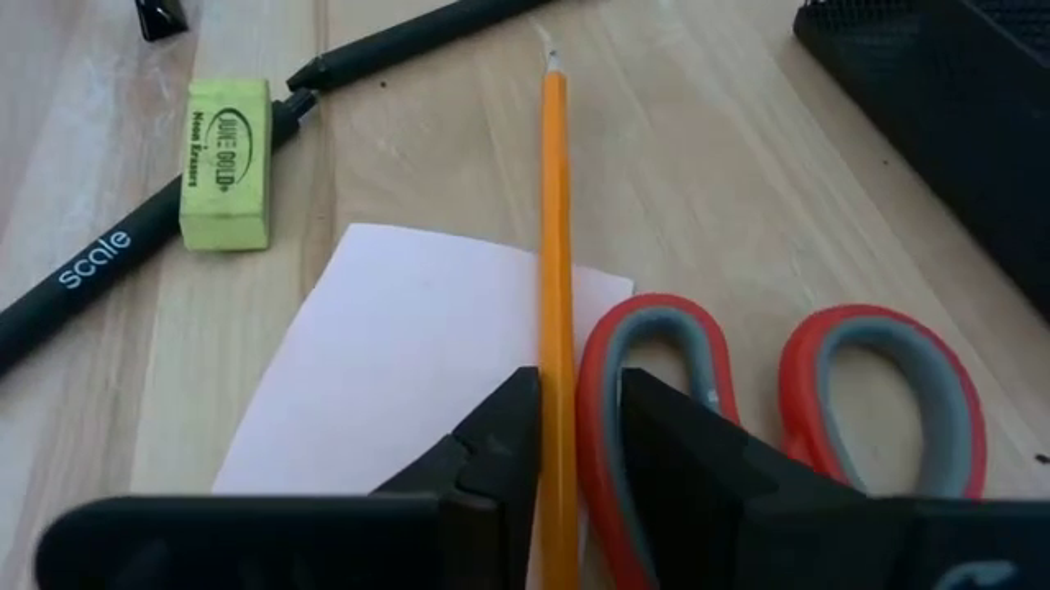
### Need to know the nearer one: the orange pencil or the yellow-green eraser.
The orange pencil

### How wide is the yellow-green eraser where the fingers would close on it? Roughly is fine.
Approximately 2 cm

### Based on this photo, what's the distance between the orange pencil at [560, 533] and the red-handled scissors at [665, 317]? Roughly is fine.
Approximately 5 cm

